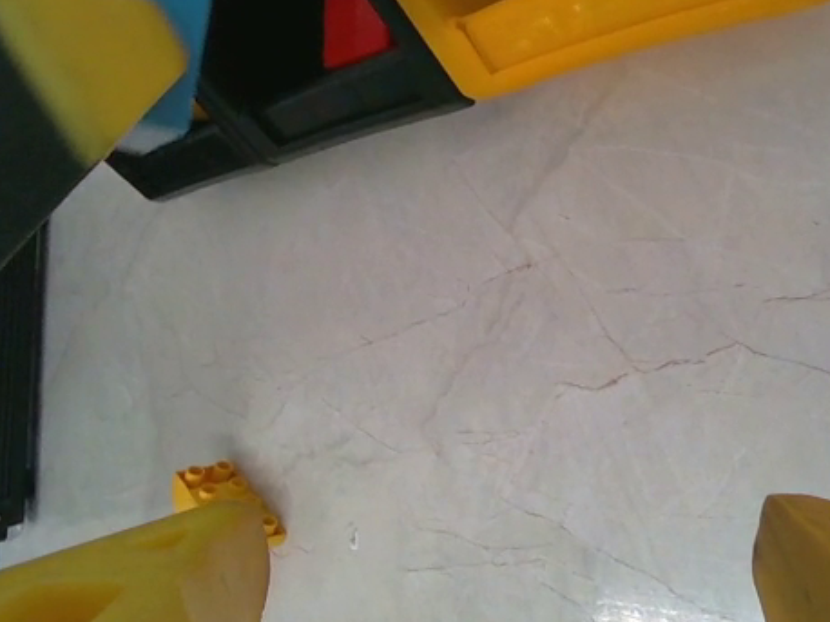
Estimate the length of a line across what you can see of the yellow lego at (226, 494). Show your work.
Real size ≈ 5.6 cm
Edge pixels: (174, 475), (272, 512)
Size in pixels = √((272 − 174)² + (512 − 475)²) = 105 px
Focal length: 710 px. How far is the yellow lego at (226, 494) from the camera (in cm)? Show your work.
Depth = focal length × real size / size in pixels = 710 × 5.6 / 105 = 37.9 cm
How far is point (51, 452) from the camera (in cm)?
57.0
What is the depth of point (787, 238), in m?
0.21
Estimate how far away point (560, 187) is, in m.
0.26
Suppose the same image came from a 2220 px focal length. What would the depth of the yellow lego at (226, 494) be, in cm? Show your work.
Depth = focal length × real size / size in pixels = 2220 × 5.6 / 105 = 118.4 cm
